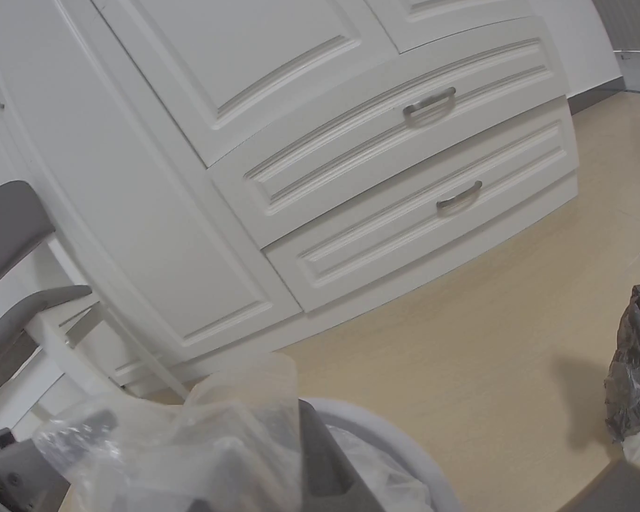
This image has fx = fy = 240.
i need the depth for the surface at x=319, y=62
Round it.

Approx. 35 centimeters

Range to the surface at x=419, y=279? Round it.

Approx. 54 centimeters

By how much does the camera's distance to the surface at x=79, y=132 exceed its distance to the surface at x=72, y=290? Round it.

Approx. 5 centimeters

What's farther from the viewpoint: the surface at x=274, y=130 or the surface at x=222, y=270?

The surface at x=222, y=270

